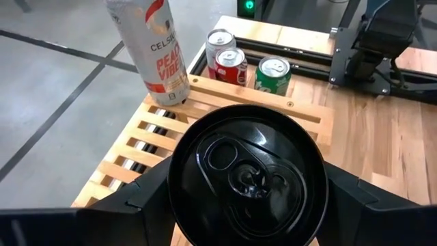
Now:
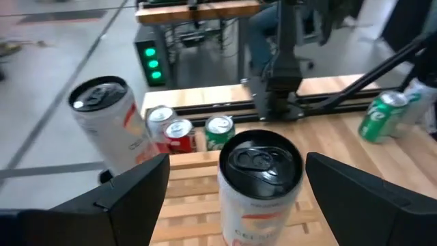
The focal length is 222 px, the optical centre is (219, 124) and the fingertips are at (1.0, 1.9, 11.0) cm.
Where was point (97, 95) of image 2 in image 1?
out of view
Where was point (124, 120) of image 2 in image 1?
[146, 14]
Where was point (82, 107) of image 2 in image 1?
out of view
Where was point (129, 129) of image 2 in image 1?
[153, 26]
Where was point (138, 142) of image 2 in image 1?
[160, 45]
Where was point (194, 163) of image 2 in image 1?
[222, 93]
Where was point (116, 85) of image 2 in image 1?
out of view
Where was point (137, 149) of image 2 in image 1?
[159, 53]
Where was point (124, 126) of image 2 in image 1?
[146, 20]
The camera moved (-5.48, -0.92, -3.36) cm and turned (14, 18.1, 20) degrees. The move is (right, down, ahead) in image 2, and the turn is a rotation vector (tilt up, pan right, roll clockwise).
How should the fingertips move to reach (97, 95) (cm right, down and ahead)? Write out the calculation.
Match in image 1: out of view, so can't triangulate
Depth ≈ 20.4 cm
Right of the camera ≈ -11.4 cm
Down from the camera ≈ -2.7 cm
Offset = (right, down, depth) - fingertips = (-11.4, -2.7, 20.4) - (1.0, 1.9, 11.0) = (-12.4, -4.6, 9.4) cm
Between the fingers? no
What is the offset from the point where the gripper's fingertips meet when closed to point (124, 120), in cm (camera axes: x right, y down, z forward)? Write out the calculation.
Match in image 1: (146, 14)
Lens distortion: small
With the camera's turn undone = (146, 14) rotated by (-14, -18.1, -20) degrees = (37, 107)
Parallax in x = 37 - 124 = -87 px
Pixels from centre = 37 - 219 = -182 px
Depth = (focal length × move right - pixels from centre × move ahead) / parallax = (222 × (-5.48) - (-182) × (-3.36)) / (-87) = (-1216.56 - 611.52) / (-87) = -1828.08 / (-87) = 21.0 cm
Right of the camera = (x - centre x) × depth / focal length = (124 - 219) × 21.0 / 222 = -9.0 cm
Down from the camera = (y - centre y) × depth / focal length = (120 - 124) × 21.0 / 222 = -0.4 cm
Offset = (right, down, depth) - fingertips = (-9.0, -0.4, 21.0) - (1.0, 1.9, 11.0) = (-10.0, -2.3, 10.0) cm
Between the fingers? no
